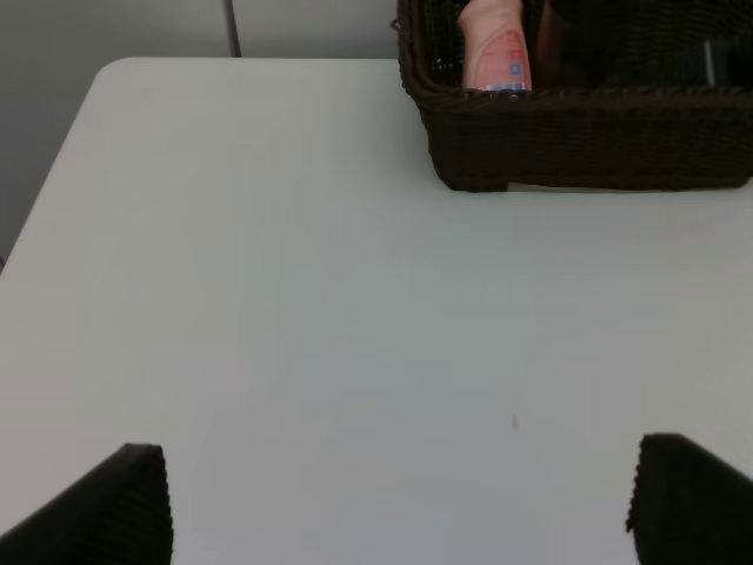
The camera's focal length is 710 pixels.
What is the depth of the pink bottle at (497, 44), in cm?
55.4
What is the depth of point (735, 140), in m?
0.489
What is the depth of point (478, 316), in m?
0.466
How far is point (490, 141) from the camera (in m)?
0.494
